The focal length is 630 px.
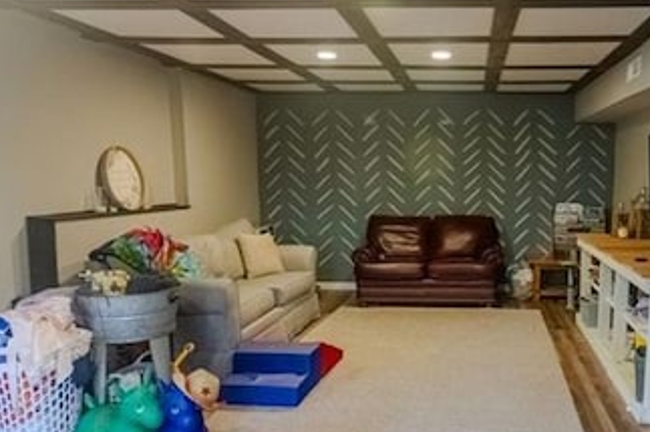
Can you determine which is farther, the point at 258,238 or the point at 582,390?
the point at 258,238

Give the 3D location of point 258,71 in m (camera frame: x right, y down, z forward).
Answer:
(-0.54, -1.28, 5.87)

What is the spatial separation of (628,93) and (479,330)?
235 cm

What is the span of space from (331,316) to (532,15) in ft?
12.1

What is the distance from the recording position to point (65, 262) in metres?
4.14

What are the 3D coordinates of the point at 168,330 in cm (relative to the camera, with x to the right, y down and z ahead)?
(-79, 61, 348)

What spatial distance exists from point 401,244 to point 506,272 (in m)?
1.32

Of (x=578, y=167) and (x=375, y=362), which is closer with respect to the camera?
(x=375, y=362)

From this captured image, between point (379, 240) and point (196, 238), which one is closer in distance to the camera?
point (196, 238)

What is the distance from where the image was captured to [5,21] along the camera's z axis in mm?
3923

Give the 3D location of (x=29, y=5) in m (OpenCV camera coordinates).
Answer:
(-1.49, -1.09, 3.70)

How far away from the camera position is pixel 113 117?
4.93 m

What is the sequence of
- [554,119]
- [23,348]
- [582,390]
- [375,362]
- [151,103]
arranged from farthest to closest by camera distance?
[554,119] > [151,103] > [375,362] > [582,390] > [23,348]

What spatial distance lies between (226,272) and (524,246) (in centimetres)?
349

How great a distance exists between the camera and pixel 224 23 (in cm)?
390

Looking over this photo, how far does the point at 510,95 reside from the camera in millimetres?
6989

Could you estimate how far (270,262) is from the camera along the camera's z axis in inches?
243

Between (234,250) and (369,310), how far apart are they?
1446mm

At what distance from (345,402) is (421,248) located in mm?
3301

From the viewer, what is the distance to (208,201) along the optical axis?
20.8ft

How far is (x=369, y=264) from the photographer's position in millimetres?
6580

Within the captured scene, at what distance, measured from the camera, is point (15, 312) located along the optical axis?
10.4ft

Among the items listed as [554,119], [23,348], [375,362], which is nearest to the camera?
[23,348]
